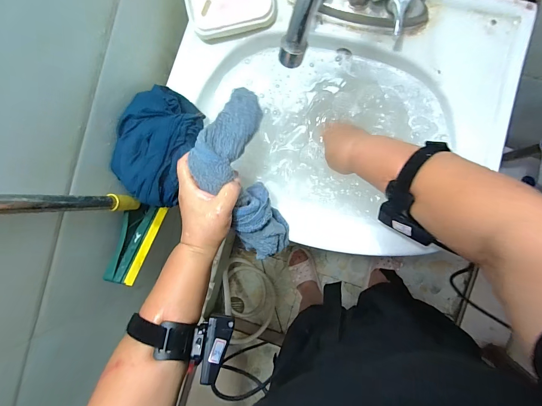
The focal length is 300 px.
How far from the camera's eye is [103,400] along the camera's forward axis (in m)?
0.276

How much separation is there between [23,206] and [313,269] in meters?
0.992

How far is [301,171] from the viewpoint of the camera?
1.556 feet

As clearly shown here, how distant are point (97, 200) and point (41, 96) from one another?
12.6 cm

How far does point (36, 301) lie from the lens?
0.366 m

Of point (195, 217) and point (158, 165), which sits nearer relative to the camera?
point (195, 217)

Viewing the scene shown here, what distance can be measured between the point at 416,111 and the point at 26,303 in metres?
0.563

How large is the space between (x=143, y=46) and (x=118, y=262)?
1.006ft

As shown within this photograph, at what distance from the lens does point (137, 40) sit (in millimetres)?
395

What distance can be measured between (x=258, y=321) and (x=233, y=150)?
992mm

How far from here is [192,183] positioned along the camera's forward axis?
350 mm

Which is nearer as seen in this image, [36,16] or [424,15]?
[36,16]

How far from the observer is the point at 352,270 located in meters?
1.185

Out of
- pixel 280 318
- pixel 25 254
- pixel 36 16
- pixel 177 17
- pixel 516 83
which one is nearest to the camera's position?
pixel 36 16

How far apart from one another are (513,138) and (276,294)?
897 millimetres

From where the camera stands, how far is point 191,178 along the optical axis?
349 millimetres

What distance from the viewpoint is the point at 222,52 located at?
1.499ft

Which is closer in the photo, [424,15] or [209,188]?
[209,188]

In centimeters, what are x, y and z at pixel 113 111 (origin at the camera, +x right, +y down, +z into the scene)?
(-20.3, -11.9, 39.3)

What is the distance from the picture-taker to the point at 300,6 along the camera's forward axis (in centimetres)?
22.9

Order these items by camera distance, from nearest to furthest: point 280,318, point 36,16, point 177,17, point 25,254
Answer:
point 36,16 → point 25,254 → point 177,17 → point 280,318

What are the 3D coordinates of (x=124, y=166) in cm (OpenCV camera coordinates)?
(-19.3, -4.8, 39.9)

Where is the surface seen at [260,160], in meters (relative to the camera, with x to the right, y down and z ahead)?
(-0.017, -0.067, 0.484)
